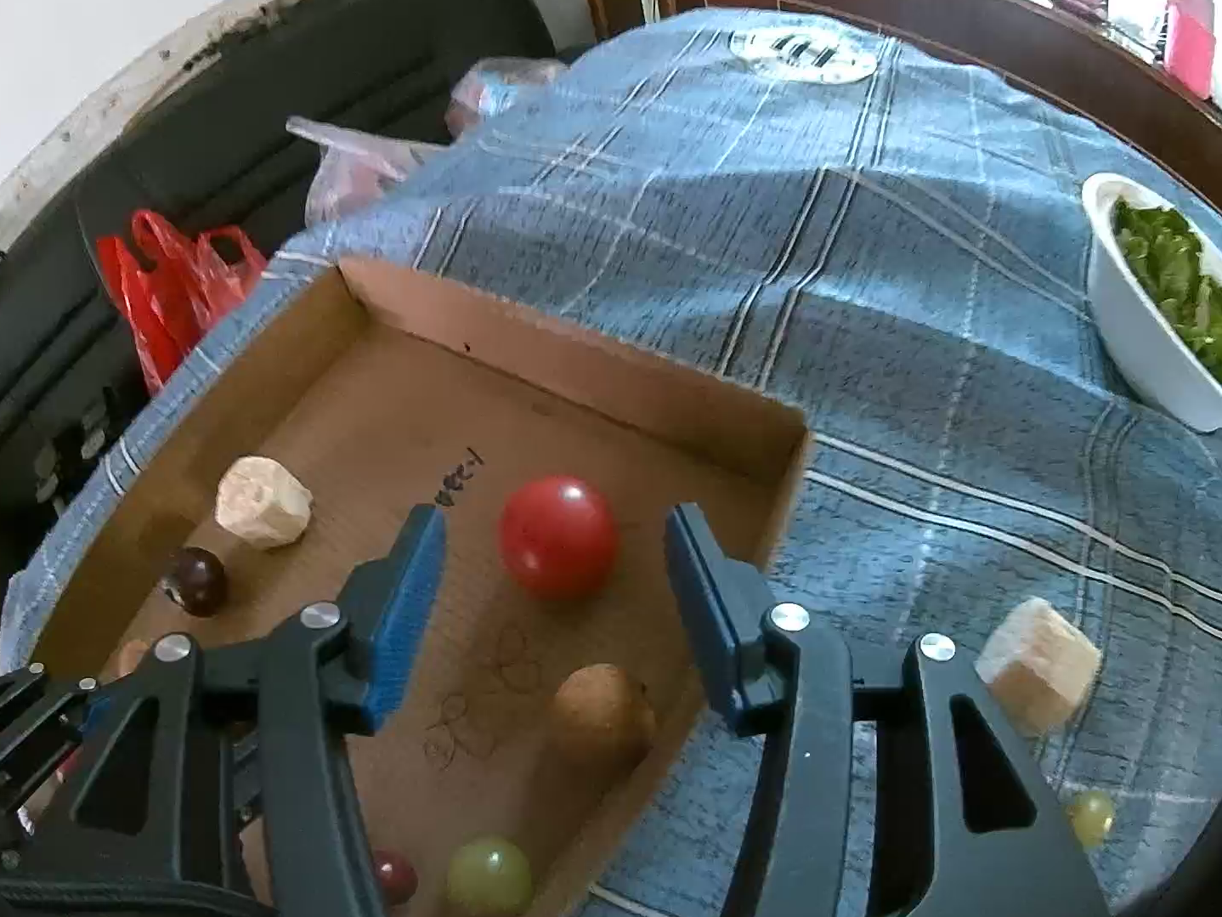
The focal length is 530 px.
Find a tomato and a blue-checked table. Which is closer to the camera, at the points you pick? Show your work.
Tomato: at (558, 535), depth ≈ 12.2 cm
Blue-checked table: at (855, 233), depth ≈ 19.0 cm
Compare the depths: 12.2 < 19.0
Closer to the camera: tomato
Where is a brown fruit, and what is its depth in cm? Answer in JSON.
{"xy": [600, 710], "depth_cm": 10.2}
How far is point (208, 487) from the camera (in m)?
0.19
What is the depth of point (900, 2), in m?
0.42
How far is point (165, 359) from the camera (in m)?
0.72
